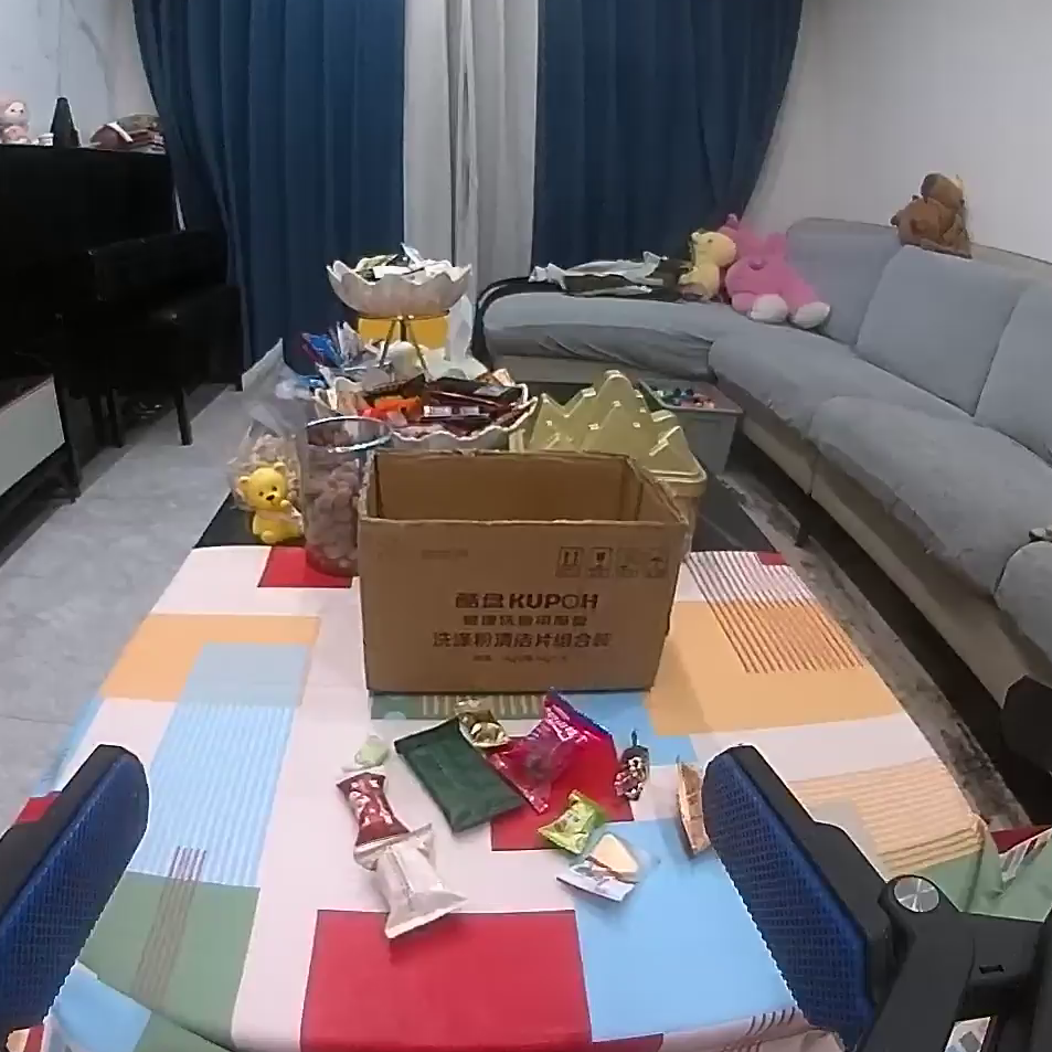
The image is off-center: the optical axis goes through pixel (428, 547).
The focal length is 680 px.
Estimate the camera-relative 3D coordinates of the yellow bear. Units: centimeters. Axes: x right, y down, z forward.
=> (-17.5, -6.6, 73.7)
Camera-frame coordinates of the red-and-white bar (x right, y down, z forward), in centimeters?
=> (-3.6, 15.7, 40.9)
